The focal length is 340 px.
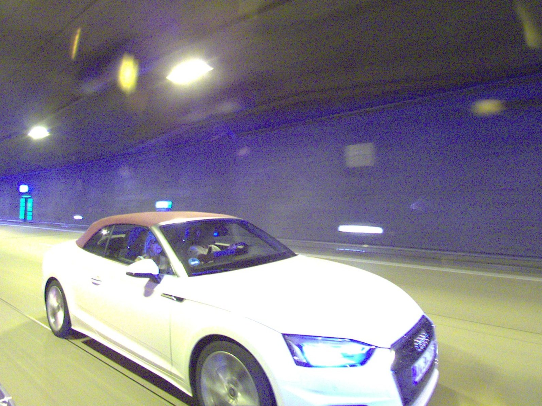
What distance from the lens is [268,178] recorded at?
12839 mm

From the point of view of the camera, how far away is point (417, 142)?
9.76 meters

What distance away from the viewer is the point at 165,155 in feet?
55.0

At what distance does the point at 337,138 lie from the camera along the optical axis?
36.7 feet

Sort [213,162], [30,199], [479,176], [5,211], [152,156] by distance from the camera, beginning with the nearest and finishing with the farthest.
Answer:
[479,176] → [213,162] → [152,156] → [30,199] → [5,211]

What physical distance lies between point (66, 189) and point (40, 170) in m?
5.09

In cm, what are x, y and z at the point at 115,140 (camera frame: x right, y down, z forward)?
(-820, -322, 1725)

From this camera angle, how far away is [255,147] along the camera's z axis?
43.4ft

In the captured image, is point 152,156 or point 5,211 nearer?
point 152,156

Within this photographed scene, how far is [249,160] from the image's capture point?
13443mm

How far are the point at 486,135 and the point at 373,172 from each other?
2.88 metres

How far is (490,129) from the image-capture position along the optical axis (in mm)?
8774

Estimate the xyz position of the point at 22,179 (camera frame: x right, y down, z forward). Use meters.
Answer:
(-22.49, -2.09, 29.00)

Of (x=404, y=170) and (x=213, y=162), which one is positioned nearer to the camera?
(x=404, y=170)

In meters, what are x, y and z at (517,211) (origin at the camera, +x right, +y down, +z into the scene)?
(5.76, 0.19, 8.40)

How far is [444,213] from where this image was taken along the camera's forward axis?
30.6 feet

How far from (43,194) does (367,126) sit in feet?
87.3

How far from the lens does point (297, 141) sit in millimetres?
12111

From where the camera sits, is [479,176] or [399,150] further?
[399,150]

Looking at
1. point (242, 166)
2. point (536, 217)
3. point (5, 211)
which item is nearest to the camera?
point (536, 217)

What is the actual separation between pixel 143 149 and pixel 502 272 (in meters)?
16.4

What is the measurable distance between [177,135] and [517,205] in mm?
13445

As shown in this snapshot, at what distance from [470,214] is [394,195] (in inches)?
74.9
